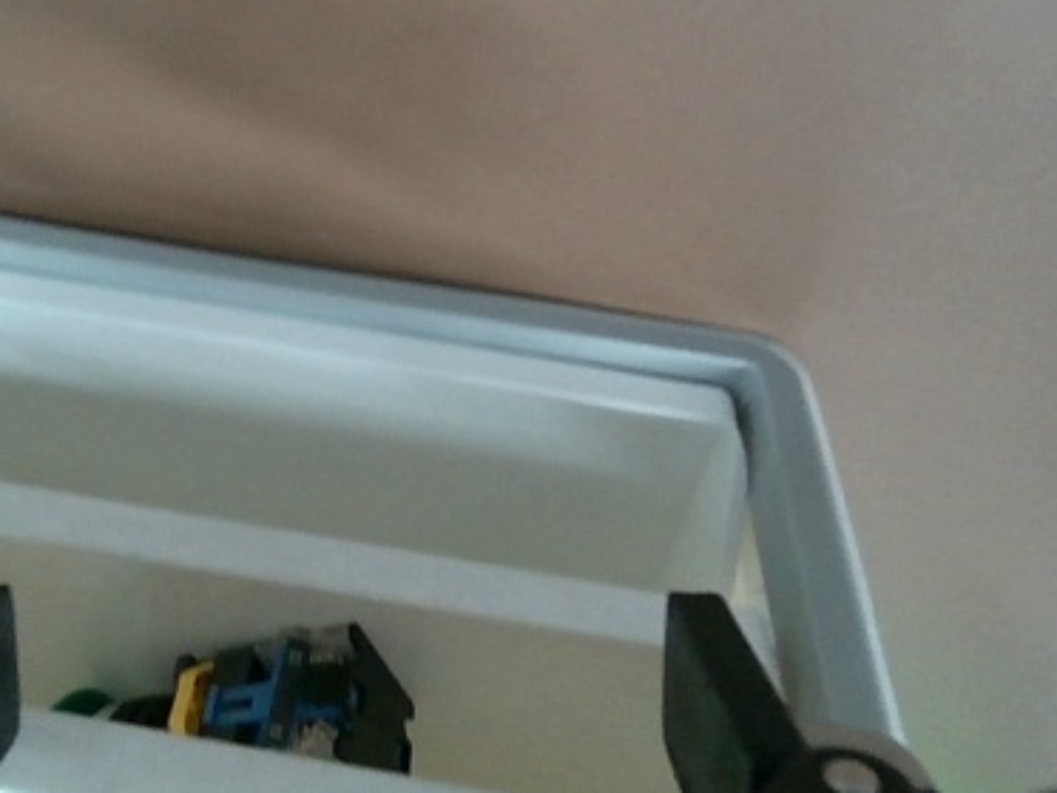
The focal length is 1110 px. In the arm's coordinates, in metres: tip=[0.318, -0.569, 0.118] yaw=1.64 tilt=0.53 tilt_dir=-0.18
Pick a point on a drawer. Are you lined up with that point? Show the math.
Drawer: pixel (206, 396)
Going straight down, the gripper lands at: (437, 196)
Gap right in the picture ≈ -0.059 m
Gap up in the picture ≈ -0.051 m
Picture right, in the arm's axes = (cos(yaw), sin(yaw)) = (cos(1.64), sin(1.64)) = (-0.069, 0.998)
Picture up, in the arm's axes = (-sin(yaw), cos(yaw)) = (-0.998, -0.069)
Move = gap right · picture right + gap up · picture up = -0.059 · (-0.069, 0.998) + (-0.051) · (-0.998, -0.069) = (0.055, -0.055) m
Goal = tip + move = (0.318, -0.569) + (0.055, -0.055) = (0.373, -0.624) m
Distance to move = √(0.055² + (-0.055)²) = 0.078 m
Lined up (within 0.02 m)? 0.078 ≥ 0.02, so no
